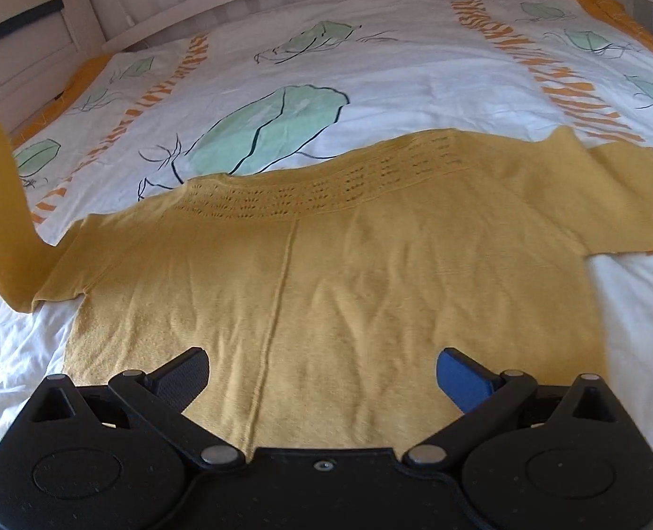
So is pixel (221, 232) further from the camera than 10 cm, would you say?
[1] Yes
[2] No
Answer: [1] Yes
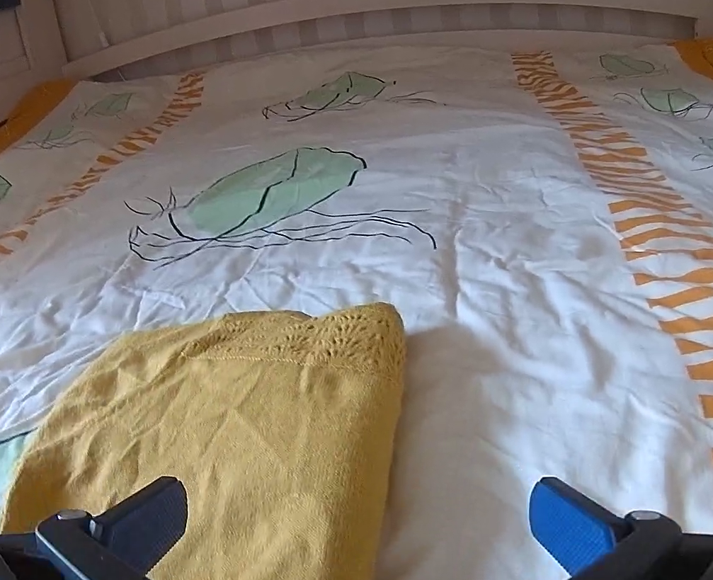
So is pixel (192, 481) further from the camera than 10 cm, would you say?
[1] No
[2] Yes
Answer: [2] Yes
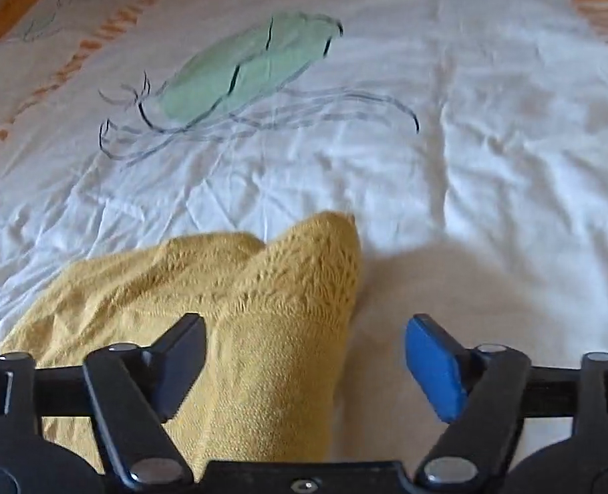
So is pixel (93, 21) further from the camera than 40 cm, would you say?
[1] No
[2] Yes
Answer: [2] Yes
